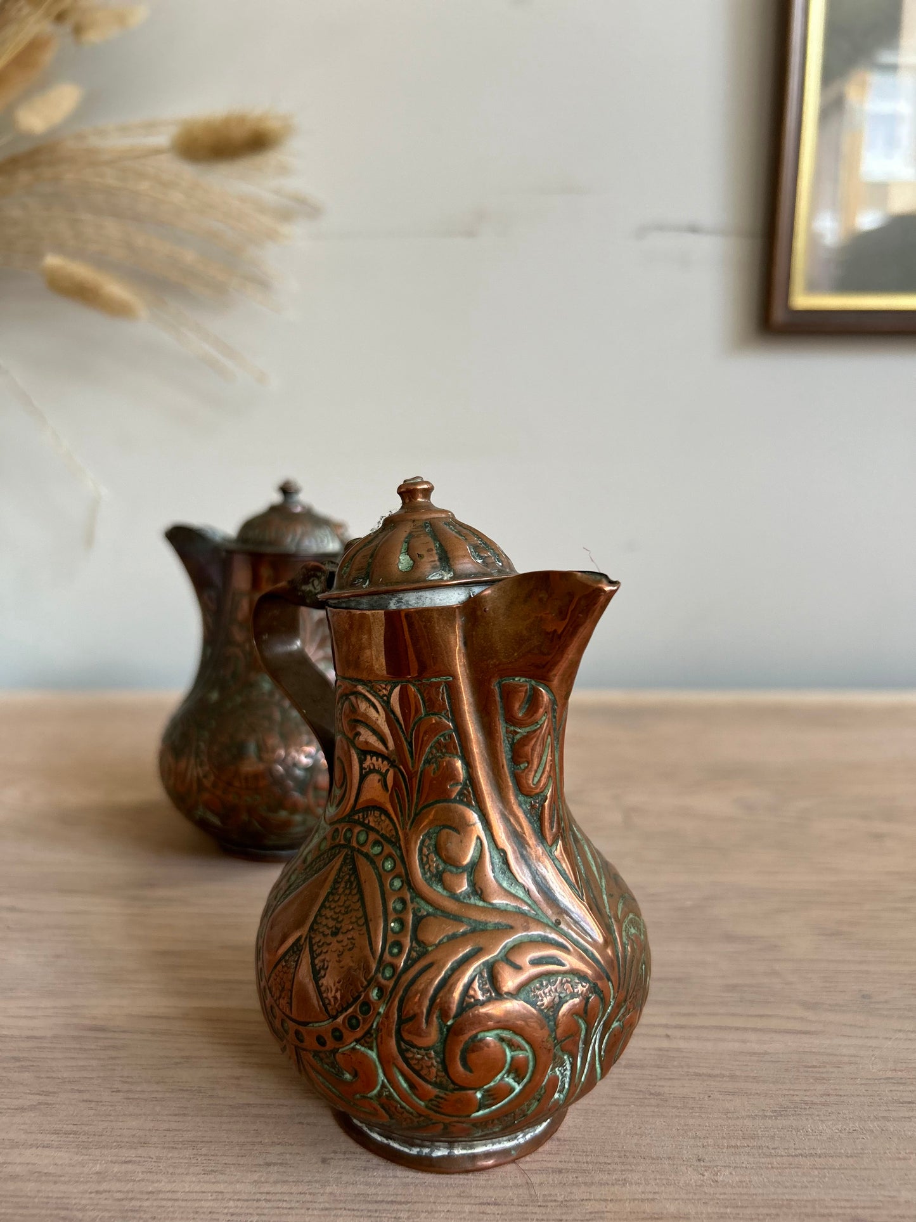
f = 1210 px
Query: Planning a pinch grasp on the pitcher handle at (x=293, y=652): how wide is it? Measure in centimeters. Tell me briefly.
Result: About 1.4 centimeters across.
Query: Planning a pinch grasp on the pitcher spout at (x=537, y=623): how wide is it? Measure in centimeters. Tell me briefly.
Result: About 4.1 centimeters across.
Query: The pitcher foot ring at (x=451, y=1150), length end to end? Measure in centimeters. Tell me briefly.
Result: It's about 5.7 centimeters long.
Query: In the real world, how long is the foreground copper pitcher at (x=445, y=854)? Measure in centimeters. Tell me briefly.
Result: Estimated 17.7 centimeters.
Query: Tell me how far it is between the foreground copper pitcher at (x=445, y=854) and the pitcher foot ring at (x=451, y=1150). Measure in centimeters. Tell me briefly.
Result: About 8.2 centimeters, straight-line.
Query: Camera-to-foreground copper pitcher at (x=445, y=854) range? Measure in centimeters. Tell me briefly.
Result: I'd say 30.8 centimeters.
